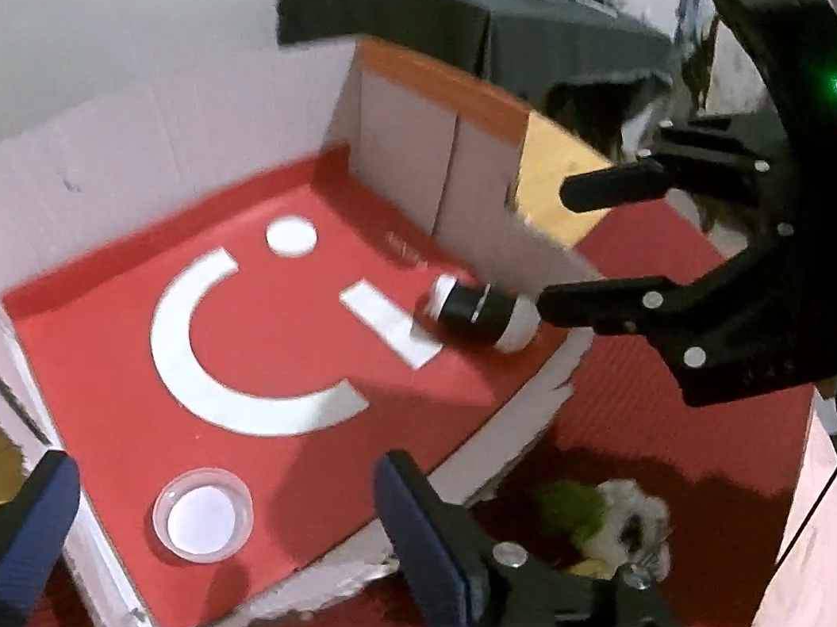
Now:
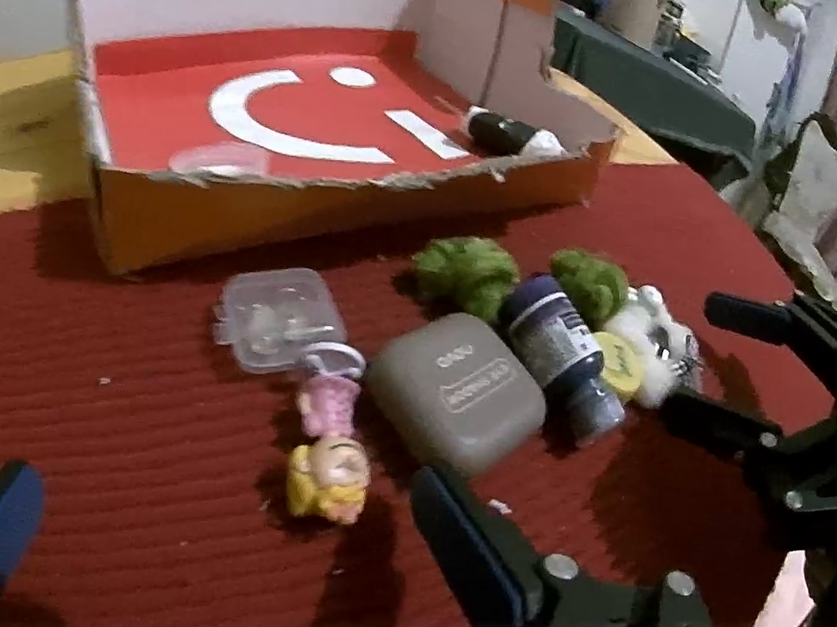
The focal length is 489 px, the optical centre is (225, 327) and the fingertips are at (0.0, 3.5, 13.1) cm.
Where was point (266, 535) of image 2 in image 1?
out of view
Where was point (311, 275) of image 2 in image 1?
out of view
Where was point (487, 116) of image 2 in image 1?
[458, 298]
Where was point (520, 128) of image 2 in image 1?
[495, 303]
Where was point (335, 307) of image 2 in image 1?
out of view
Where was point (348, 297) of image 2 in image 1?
out of view
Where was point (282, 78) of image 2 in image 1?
[218, 269]
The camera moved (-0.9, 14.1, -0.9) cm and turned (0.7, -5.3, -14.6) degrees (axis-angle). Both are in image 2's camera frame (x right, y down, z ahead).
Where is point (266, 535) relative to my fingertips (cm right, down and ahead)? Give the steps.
Same point in image 1: out of view, so can't triangulate
Depth ≈ 11.8 cm
Right of the camera ≈ 1.0 cm
Down from the camera ≈ 5.4 cm
From the fingertips = (right, down, depth) - fingertips = (1.0, 5.4, 11.8) - (0.0, 3.5, 13.1) = (1.0, 1.9, -1.3) cm
Between the fingers? maybe
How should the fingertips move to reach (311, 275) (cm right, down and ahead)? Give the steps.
Same point in image 1: out of view, so can't triangulate
Depth ≈ 16.2 cm
Right of the camera = (x - centre x) × depth / focal length = (311 - 225) × 16.2 / 489 = 2.8 cm
Down from the camera = (y - centre y) × depth / focal length = (275 - 327) × 16.2 / 489 = -1.7 cm
From the fingertips = (right, down, depth) - fingertips = (2.8, -1.7, 16.2) - (0.0, 3.5, 13.1) = (2.8, -5.2, 3.1) cm
Between the fingers? no
